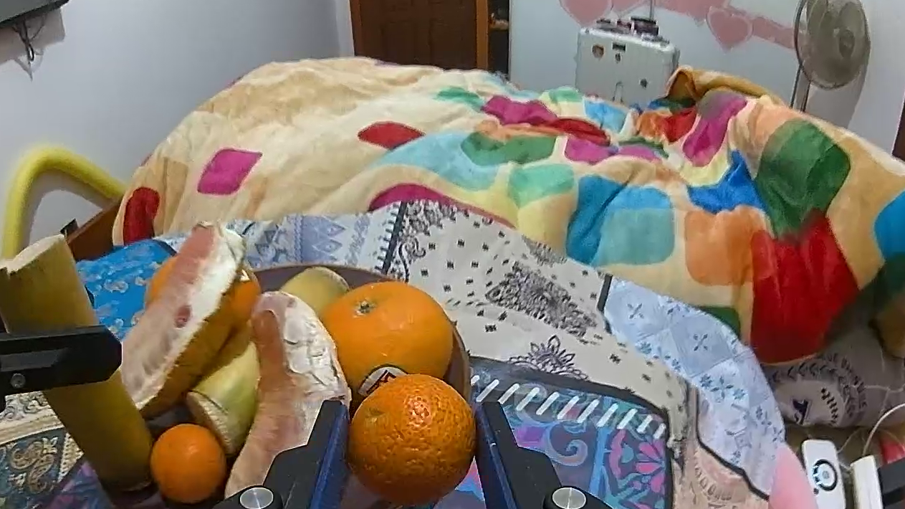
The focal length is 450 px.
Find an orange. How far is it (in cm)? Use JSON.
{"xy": [413, 433], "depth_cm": 10.6}
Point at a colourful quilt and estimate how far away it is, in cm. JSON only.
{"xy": [716, 196], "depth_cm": 47.0}
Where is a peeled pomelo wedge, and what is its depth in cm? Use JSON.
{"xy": [178, 333], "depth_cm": 17.0}
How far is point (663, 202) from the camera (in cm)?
42.9
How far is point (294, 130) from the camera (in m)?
0.61
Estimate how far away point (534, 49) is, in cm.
162.8
